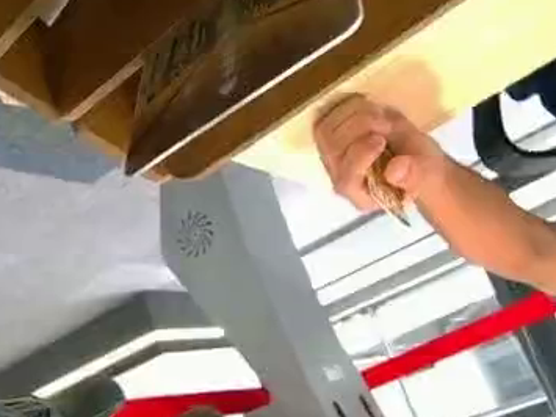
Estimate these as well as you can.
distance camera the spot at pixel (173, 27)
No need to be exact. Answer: 6 in
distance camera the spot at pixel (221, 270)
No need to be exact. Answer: 48 in
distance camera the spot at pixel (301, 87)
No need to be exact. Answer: 6 in
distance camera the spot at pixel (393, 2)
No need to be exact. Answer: 6 in
